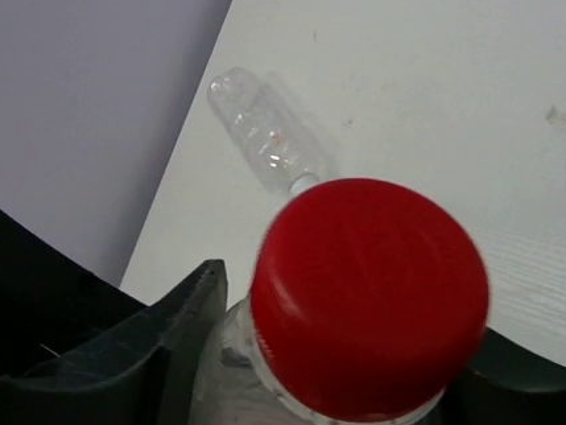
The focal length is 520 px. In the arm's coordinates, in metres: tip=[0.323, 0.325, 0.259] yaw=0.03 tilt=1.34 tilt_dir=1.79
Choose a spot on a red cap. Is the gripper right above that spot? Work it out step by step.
Red cap: at (368, 296)
Going straight down, the gripper lands at: (562, 356)
Gap right in the picture ~ 0.053 m (measured in the arm's xy plane; from this camera angle, the point appears left of the landing spot)
Gap up in the picture ~ -0.024 m (measured in the arm's xy plane; from this camera angle, the point appears above the landing spot)
Picture right, in the arm's axes = (cos(yaw), sin(yaw)) = (cos(0.03), sin(0.03)) = (1.000, 0.030)
Picture up, in the arm's axes = (-sin(yaw), cos(yaw)) = (-0.030, 1.000)
Move = gap right * picture right + gap up * picture up = 0.053 * (1.000, 0.030) + (-0.024) * (-0.030, 1.000) = (0.054, -0.022) m
Goal = tip + move = (0.323, 0.325) + (0.054, -0.022) = (0.377, 0.303) m
Distance to move = sqrt(0.054**2 + (-0.022)**2) = 0.058 m
Lined up (within 0.02 m)? 0.058 >= 0.02, so no
